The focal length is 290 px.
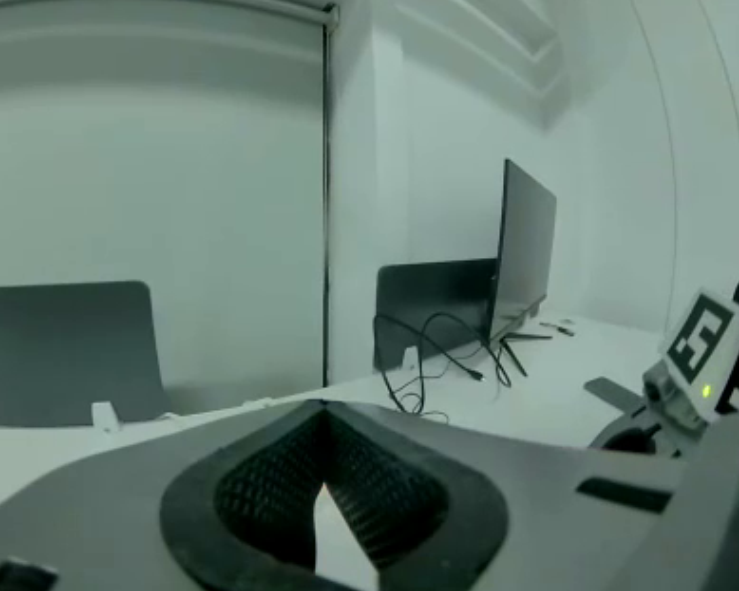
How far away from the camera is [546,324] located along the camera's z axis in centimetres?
102.9

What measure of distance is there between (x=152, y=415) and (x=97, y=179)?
53.7 cm

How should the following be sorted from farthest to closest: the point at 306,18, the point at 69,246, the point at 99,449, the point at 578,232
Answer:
1. the point at 578,232
2. the point at 306,18
3. the point at 69,246
4. the point at 99,449

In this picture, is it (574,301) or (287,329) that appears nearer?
(287,329)

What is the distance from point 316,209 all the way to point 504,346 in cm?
65.7

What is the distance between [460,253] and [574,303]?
29.76 inches

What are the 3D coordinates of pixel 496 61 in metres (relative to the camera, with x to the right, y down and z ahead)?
(0.529, -0.877, 0.869)

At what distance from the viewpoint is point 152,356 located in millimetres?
375

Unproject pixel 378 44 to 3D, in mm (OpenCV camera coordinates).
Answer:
(45, -613, 554)

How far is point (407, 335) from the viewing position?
2.198 feet

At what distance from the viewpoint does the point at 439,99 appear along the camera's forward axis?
2.366ft

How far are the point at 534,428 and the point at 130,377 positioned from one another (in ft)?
2.25

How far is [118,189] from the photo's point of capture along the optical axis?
18.68 inches

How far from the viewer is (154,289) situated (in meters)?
0.57

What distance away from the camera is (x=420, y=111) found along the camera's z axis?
0.69m

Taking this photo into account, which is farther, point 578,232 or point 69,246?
point 578,232

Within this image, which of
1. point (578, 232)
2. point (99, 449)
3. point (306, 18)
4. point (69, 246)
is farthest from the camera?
point (578, 232)

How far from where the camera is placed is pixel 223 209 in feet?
2.06

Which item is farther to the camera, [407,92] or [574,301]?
[574,301]

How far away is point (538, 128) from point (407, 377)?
1.23 m

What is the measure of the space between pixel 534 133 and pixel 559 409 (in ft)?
3.68

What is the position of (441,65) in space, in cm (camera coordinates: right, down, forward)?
(24.4, -68.4, 70.7)

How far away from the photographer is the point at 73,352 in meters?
0.30
